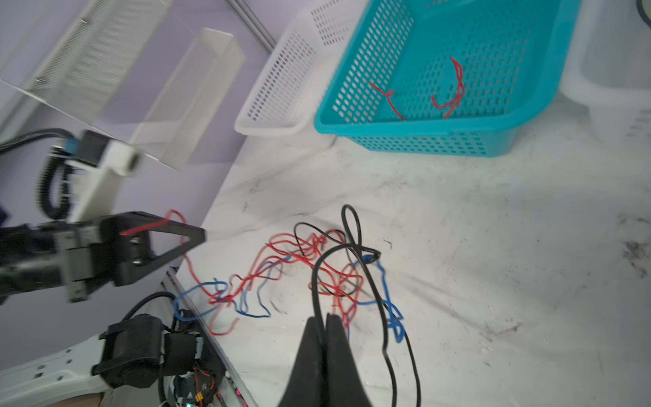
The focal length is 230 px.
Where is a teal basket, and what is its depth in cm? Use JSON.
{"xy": [507, 38], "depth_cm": 31.7}
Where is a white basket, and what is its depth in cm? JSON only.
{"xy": [283, 100], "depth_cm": 58.7}
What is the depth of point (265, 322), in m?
0.380
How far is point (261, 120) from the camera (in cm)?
56.2
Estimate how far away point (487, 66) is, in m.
0.320
